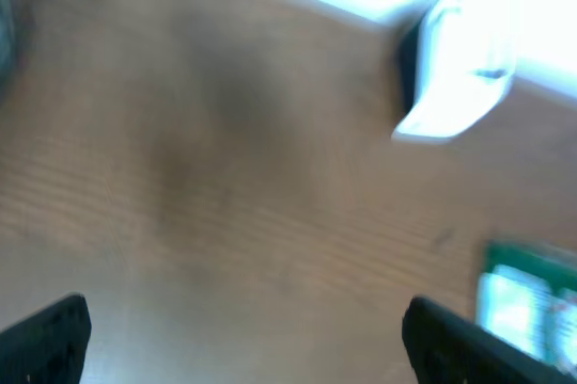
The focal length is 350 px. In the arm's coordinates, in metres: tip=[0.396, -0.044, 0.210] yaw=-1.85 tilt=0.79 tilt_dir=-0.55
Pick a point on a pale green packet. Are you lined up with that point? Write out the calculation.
Pale green packet: pixel (530, 292)
Spot straight below the gripper: (173, 303)
Error right in the image ≈ 0.373 m
Error up in the image ≈ 0.013 m
Image right, in the arm's axes = (cos(yaw), sin(yaw)) = (cos(-1.85), sin(-1.85)) = (-0.276, -0.961)
Image up, in the arm's axes = (-sin(yaw), cos(yaw)) = (0.961, -0.276)
Move = error right × image right + error up × image up = 0.373 × (-0.276, -0.961) + 0.013 × (0.961, -0.276) = (-0.090, -0.362) m
Target = tip + move = (0.396, -0.044) + (-0.090, -0.362) = (0.306, -0.406) m
Distance to move = √((-0.090)² + (-0.362)²) = 0.373 m
Lined up (within 0.02 m)? 0.373 ≥ 0.02, so no
